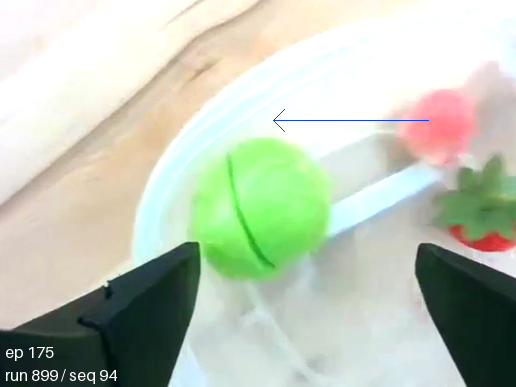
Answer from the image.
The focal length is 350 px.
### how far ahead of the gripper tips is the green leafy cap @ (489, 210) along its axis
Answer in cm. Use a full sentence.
The approach-axis offset between the TCP and the green leafy cap @ (489, 210) is 3.2 centimetres.

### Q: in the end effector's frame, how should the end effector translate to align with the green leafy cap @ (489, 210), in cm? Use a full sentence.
The gripper is lined up with the green leafy cap @ (489, 210) once it moves 7.4 centimetres right and 0.3 centimetres up.

